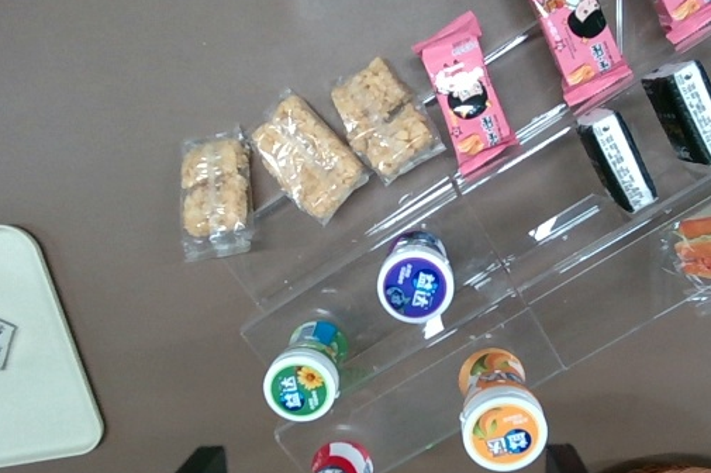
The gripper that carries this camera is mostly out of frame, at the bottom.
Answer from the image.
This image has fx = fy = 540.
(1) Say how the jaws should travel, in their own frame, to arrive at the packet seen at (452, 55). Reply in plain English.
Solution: Move 30 mm to the right, 187 mm up and 321 mm forward.
